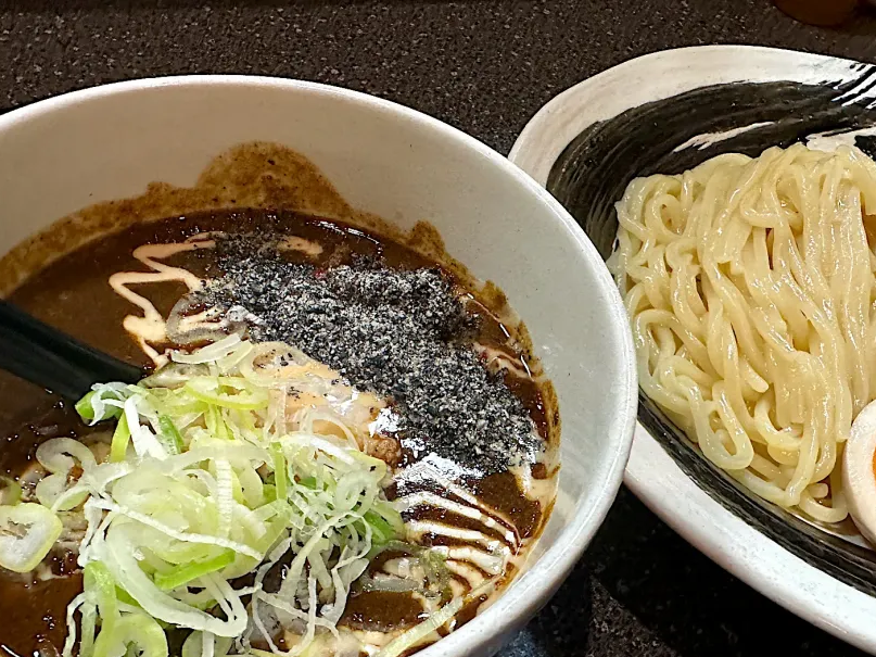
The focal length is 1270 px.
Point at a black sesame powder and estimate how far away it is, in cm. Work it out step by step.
Location: (383, 346)
Edge pixels: (220, 242), (540, 444)
Size in pixels = √((540 − 220)² + (444 − 242)²) = 378 px
True size ≈ 9.9 cm
Depth = focal length × true size ÷ size in pixels = 1270 × 9.9 ÷ 378 = 33.3 cm
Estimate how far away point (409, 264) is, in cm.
35.2
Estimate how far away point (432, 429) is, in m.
0.32
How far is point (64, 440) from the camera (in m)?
0.30
